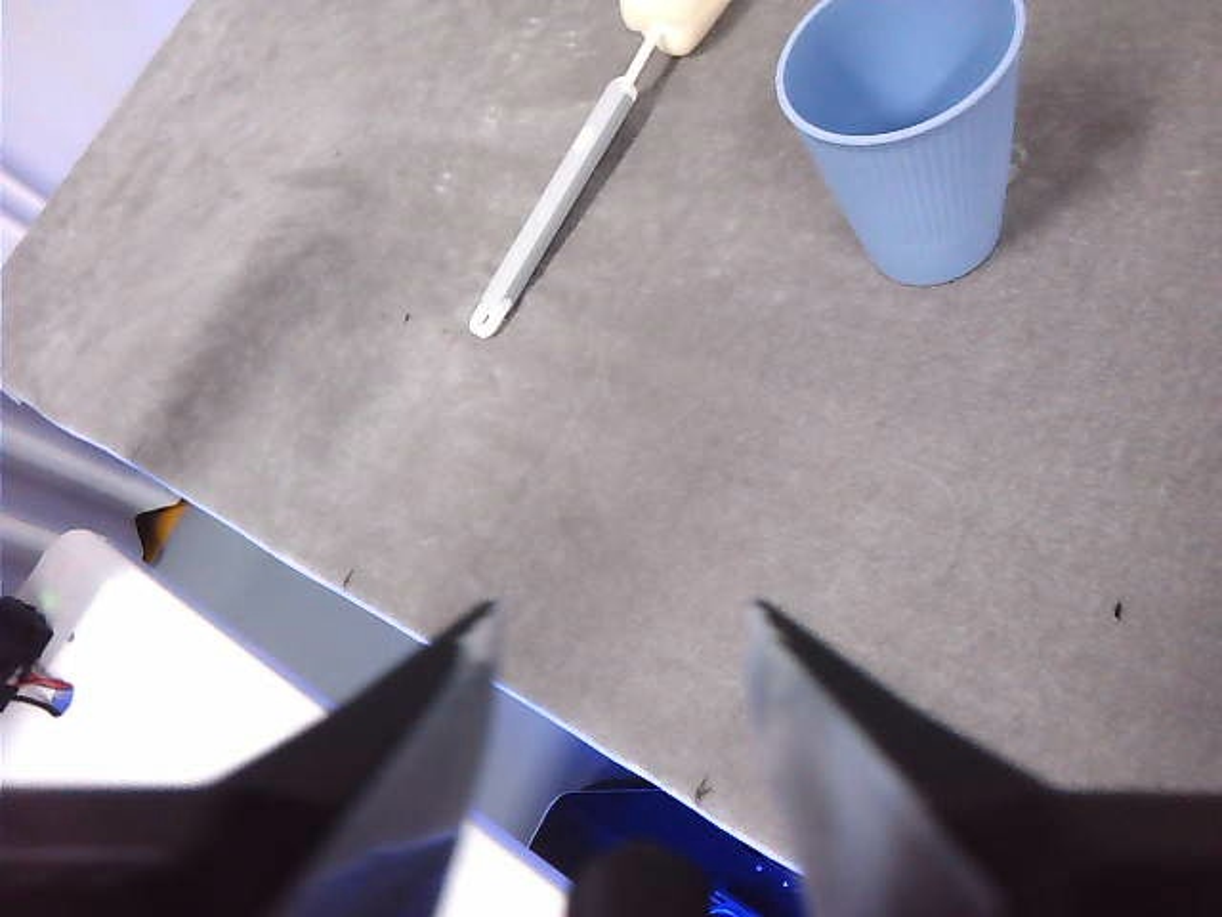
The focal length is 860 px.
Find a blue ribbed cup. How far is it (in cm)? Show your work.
Pixel: (898, 90)
Edges: (806, 142), (1011, 142)
Apparent size = 1011 − 806 = 205 px
True size ≈ 7.3 cm
Distance from the camera = focal length × true size ÷ apparent size = 860 × 7.3 ÷ 205 = 30.6 cm
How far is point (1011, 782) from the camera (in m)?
0.083
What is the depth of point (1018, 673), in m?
0.305
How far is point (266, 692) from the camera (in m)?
0.446
